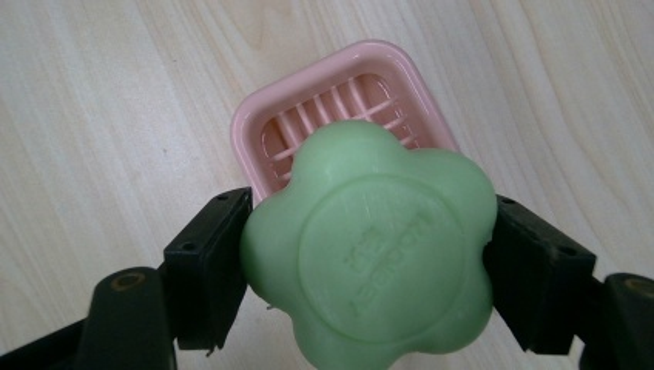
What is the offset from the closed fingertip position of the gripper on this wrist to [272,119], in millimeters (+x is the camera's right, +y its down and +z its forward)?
(-33, -36, 38)

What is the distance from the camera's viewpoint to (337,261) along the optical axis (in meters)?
0.070

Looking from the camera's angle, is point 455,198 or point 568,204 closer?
point 455,198

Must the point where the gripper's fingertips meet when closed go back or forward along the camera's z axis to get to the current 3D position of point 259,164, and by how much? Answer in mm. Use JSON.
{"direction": "forward", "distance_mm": 31}

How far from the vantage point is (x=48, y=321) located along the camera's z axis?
0.173 metres

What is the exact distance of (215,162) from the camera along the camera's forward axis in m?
0.174

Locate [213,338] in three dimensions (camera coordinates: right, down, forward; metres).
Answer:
(-0.024, 0.033, 0.071)

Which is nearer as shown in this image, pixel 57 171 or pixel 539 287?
pixel 539 287

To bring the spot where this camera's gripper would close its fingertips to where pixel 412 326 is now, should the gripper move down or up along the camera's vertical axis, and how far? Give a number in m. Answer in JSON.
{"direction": "down", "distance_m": 0.024}

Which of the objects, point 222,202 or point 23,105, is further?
point 23,105

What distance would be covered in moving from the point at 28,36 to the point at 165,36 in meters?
0.070

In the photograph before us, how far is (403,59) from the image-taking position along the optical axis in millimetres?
141

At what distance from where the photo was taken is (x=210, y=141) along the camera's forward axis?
173 mm

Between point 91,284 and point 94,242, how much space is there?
22mm

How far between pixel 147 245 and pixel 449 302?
0.512 feet

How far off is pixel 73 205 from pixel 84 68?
2.81 inches

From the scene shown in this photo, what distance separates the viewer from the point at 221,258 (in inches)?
2.91

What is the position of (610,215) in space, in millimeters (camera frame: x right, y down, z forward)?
(149, 16, 175)

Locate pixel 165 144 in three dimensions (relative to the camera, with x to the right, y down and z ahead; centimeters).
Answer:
(-8.3, -2.1, 17.3)

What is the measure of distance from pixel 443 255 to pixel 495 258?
1.9 cm

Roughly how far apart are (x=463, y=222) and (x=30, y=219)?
209 millimetres

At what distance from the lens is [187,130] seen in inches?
6.82

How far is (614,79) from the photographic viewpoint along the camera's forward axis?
17.4 cm

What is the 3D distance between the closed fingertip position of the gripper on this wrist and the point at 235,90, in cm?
10.0

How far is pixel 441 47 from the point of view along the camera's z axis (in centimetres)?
17.3
